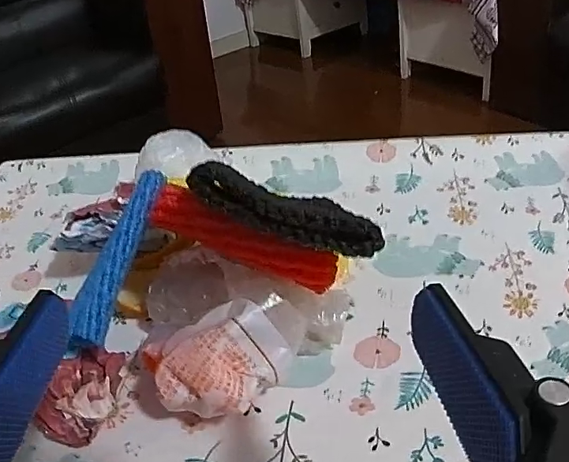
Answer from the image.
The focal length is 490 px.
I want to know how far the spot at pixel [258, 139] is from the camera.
Somewhere near 149.2 cm.
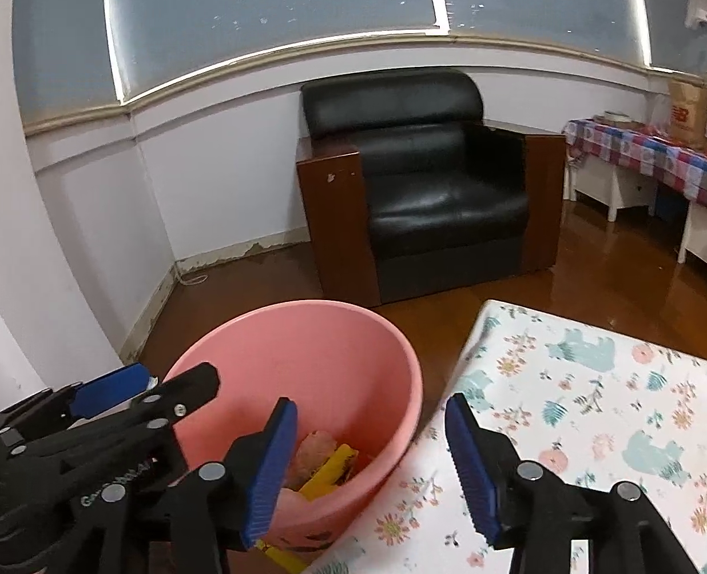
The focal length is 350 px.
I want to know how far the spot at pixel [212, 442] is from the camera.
Somewhere near 30.7 cm.
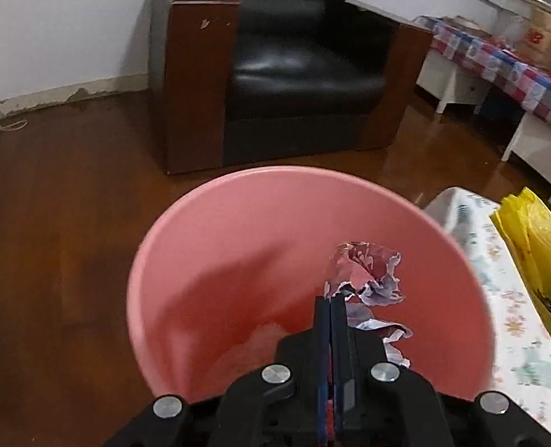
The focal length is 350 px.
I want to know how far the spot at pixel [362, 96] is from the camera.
Somewhere near 108.3 cm.
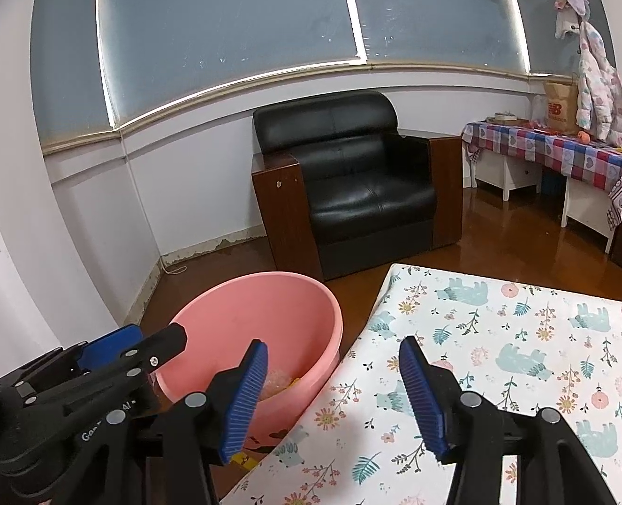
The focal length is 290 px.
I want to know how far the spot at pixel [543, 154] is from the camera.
Somewhere near 119.6 cm.
